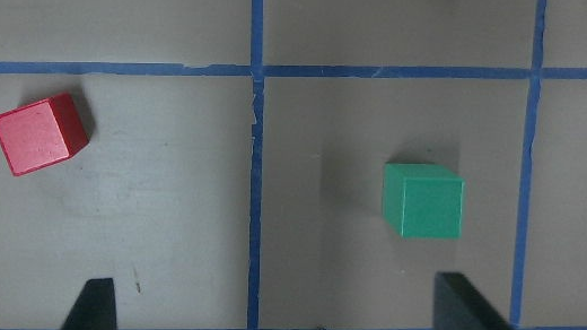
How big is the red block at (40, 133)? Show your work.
True span: about 6.4 cm
Edge pixels: (2, 147), (80, 120)
Apparent span = sqrt((80 - 2)^2 + (147 - 120)^2) = 83 px
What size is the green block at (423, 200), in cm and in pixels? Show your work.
True span: about 6.4 cm
Edge pixels: (382, 199), (461, 202)
Apparent span = sqrt((461 - 382)^2 + (202 - 199)^2) = 79 px
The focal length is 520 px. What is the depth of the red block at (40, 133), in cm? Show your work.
Distance from the camera = focal length * true span / apparent span = 520 * 6.4 / 83 = 40.1 cm
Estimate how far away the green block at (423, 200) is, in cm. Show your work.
Distance from the camera = focal length * true span / apparent span = 520 * 6.4 / 79 = 42.1 cm
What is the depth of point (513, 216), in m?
0.47
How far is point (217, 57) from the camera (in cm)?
44.7
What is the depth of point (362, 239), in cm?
46.8
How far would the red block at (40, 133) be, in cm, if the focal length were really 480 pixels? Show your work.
Distance from the camera = focal length * true span / apparent span = 480 * 6.4 / 83 = 37.0 cm
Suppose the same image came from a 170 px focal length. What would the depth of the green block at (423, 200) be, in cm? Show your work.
Distance from the camera = focal length * true span / apparent span = 170 * 6.4 / 79 = 13.8 cm
